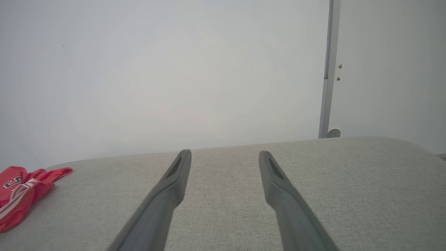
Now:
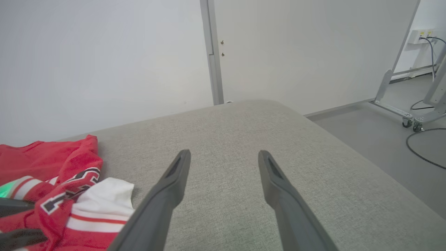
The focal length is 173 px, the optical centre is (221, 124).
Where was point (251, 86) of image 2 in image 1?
[366, 115]
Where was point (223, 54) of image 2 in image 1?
[338, 78]
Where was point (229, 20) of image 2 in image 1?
[353, 43]
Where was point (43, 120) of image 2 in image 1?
[168, 128]
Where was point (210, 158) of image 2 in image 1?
[350, 218]
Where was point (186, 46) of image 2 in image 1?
[301, 72]
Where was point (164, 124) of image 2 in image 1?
[281, 157]
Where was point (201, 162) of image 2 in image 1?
[340, 222]
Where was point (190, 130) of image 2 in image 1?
[314, 173]
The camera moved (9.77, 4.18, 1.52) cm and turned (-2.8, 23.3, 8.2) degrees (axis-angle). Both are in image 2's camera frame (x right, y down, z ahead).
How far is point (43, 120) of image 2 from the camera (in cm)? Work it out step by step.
In image 1: (168, 128)
Lens distortion: too large to triangulate
Depth ≈ 48.5 cm
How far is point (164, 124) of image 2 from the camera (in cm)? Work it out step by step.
In image 1: (281, 157)
Lens distortion: small
With the camera's turn undone = (281, 157) rotated by (2.8, -23.3, -8.2) degrees = (212, 143)
Parallax in x = 212 - 164 = 48 px
Pixels from centre = 212 - 221 = -9 px
Depth = (focal length · move right - pixels from centre · move ahead) / parallax = (173 · 9.77 - (-9) · 1.52) / 48 = (1690.21 - (-13.68)) / 48 = 1703.89 / 48 = 35.5 cm
